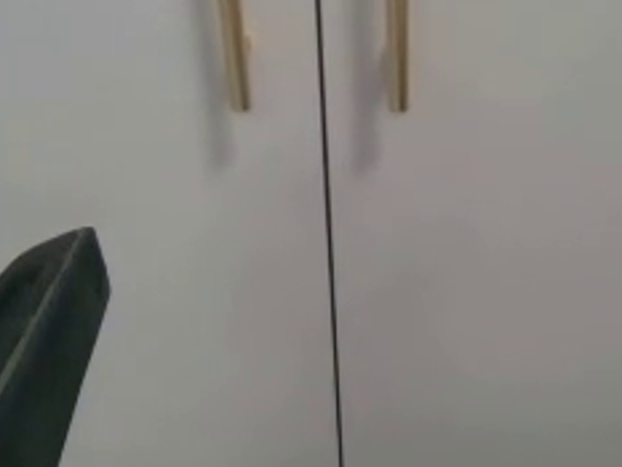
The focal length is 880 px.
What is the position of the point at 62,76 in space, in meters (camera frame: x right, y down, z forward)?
(-0.122, -0.077, 0.447)

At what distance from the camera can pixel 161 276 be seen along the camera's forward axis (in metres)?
0.509

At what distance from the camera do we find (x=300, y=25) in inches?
16.88

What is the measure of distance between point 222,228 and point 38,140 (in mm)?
105

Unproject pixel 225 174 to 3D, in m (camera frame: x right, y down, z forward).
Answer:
(-0.045, -0.030, 0.473)

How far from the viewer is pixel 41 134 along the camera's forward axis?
464mm

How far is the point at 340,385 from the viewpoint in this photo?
1.806ft

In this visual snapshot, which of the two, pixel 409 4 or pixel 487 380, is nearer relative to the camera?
pixel 409 4

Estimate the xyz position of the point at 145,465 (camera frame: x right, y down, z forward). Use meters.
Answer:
(-0.112, 0.159, 0.593)

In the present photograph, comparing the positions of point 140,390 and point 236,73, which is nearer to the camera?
point 236,73

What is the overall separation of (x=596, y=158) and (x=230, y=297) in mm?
221

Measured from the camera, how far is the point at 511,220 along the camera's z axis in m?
0.483

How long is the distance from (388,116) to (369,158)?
0.085ft

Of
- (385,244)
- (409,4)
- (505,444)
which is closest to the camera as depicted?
(409,4)

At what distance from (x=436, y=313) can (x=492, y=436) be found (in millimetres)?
112

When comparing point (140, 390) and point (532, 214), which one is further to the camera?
point (140, 390)

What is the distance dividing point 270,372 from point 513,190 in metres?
0.189

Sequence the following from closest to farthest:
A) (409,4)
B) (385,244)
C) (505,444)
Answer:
(409,4) → (385,244) → (505,444)

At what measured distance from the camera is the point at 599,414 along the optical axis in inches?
21.96

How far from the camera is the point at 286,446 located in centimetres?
57.9

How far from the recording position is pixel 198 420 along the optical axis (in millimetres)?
569

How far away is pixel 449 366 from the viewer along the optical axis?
0.540 meters

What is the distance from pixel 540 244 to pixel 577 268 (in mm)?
29
